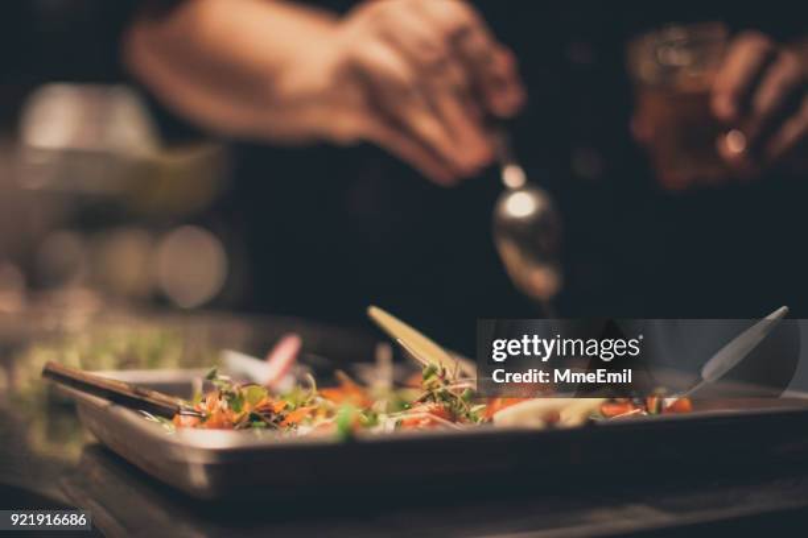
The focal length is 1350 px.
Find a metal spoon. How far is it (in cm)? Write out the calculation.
Position in the image: (526, 230)
Edges: (501, 128), (548, 315)
Size in pixels = √((548 - 501)² + (315 - 128)²) = 193 px
Actual size ≈ 12.0 cm
Depth = focal length × actual size / size in pixels = 1350 × 12.0 / 193 = 83.9 cm
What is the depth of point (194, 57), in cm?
108.3
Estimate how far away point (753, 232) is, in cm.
104.8
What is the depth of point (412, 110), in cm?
85.8
